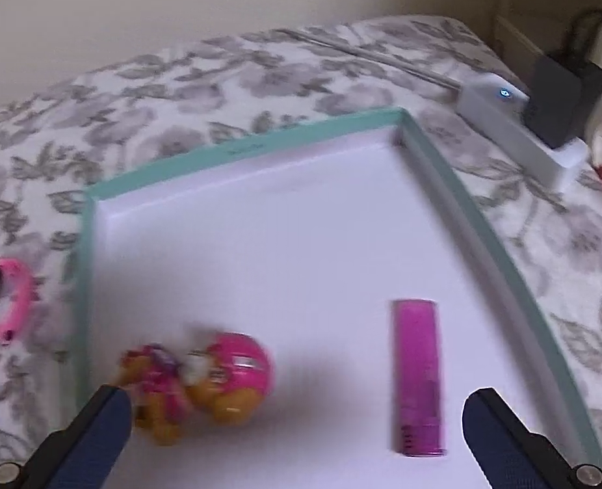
| point x=329, y=436 depth estimate | 6.8 inches |
| farther from viewpoint point x=121, y=16 vs point x=461, y=250 | point x=121, y=16 |
| point x=188, y=15 depth beyond point x=365, y=462 | 9.8 inches |
| camera-to-point x=300, y=451 distance | 6.7 inches |
| distance point x=329, y=436 to point x=365, y=462 | 0.8 inches |
| depth at point x=521, y=249 | 9.1 inches |
